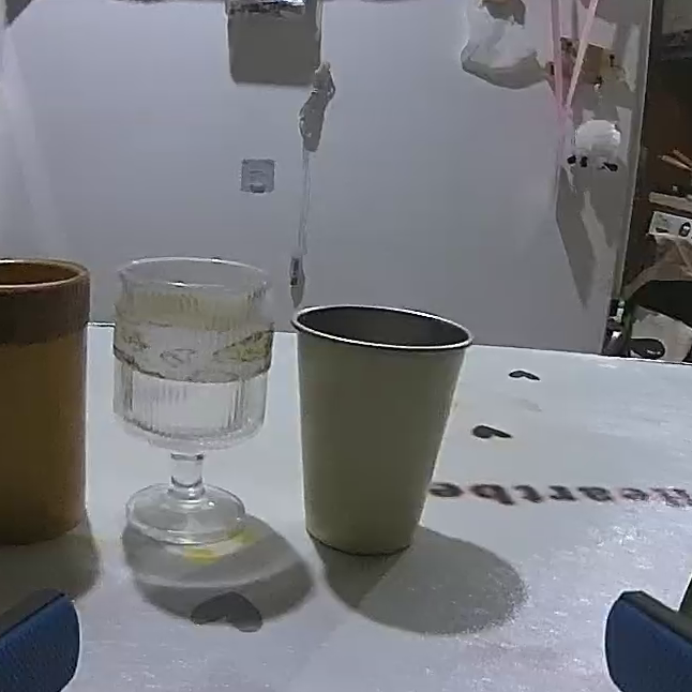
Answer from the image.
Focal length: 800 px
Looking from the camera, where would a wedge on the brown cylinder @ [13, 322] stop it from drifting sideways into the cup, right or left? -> right
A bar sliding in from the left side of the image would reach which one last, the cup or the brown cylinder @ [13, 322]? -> the cup
